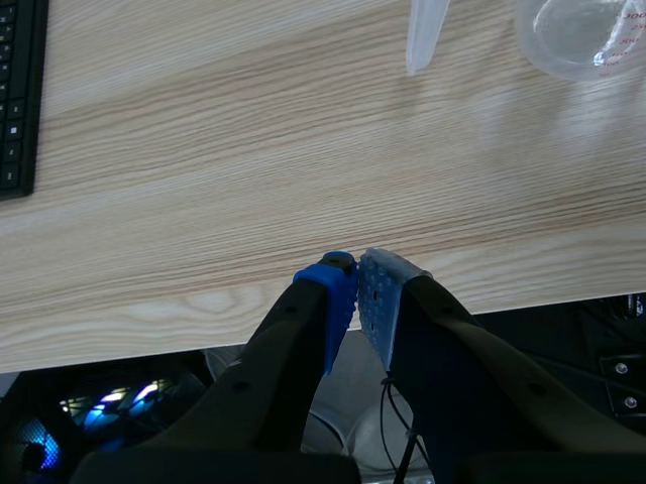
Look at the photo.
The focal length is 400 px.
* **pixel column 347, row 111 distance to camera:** 25 centimetres
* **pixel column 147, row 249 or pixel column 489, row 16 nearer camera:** pixel column 489, row 16
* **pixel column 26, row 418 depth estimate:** 61 centimetres
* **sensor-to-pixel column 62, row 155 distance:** 31 centimetres
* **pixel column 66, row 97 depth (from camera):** 32 centimetres
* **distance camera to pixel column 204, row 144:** 28 centimetres
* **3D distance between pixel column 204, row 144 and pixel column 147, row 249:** 8 centimetres
